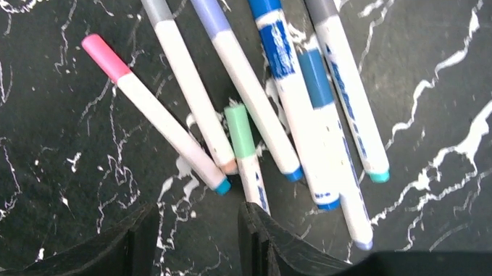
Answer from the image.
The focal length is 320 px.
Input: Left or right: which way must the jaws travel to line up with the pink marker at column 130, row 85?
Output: left
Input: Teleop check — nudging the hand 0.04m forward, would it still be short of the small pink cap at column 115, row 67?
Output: yes
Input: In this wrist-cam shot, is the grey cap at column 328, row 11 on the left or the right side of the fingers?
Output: right
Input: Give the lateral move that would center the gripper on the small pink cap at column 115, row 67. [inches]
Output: left 1.9in
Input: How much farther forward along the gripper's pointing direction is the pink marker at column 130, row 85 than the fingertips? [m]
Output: 0.078m
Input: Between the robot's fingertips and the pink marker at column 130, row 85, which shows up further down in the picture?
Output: the robot's fingertips
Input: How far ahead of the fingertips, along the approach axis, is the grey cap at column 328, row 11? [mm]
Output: 77mm
